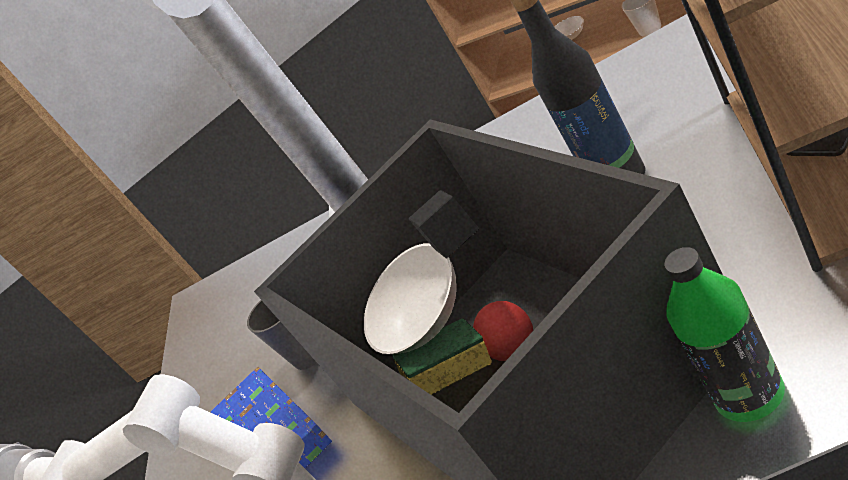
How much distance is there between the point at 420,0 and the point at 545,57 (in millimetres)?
2693

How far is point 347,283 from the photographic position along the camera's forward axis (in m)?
1.172

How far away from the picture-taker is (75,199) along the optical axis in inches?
96.12

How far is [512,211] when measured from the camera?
1188 millimetres

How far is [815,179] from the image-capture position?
1094 mm

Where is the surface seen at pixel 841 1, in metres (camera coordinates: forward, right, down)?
(1.035, 0.443, -0.253)

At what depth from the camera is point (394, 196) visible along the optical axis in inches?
46.43

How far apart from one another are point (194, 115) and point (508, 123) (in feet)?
8.626

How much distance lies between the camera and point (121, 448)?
1.015 metres

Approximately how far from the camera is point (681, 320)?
86.6 cm

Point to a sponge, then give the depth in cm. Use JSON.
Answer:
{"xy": [444, 358], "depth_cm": 107.6}

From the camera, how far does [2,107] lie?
2.279 metres

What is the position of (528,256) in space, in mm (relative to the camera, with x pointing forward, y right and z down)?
(1264, 135, 21)

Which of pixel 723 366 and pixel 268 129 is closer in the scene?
pixel 723 366

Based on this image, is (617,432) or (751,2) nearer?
(751,2)

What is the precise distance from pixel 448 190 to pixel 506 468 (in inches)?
18.18

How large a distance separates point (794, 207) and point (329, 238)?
510 mm

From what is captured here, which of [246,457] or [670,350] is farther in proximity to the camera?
[246,457]
